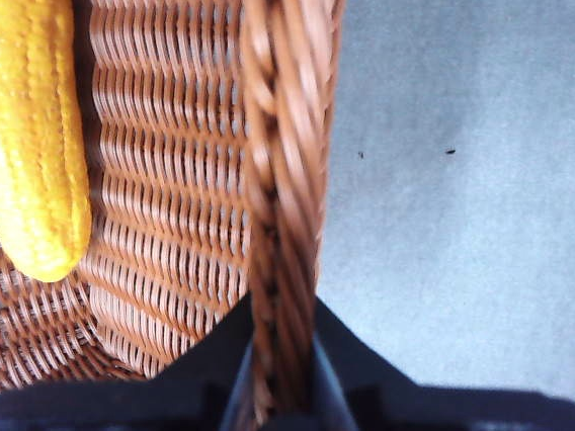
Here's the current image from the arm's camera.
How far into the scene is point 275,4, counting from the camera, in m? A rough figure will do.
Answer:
0.08 meters.
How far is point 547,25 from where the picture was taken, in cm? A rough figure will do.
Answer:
26 centimeters.
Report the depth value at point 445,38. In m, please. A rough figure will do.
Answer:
0.27 meters.
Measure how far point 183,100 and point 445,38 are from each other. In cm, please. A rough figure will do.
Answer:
17 centimeters.
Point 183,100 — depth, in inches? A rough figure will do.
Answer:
7 inches.
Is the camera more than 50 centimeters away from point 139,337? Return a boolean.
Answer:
False
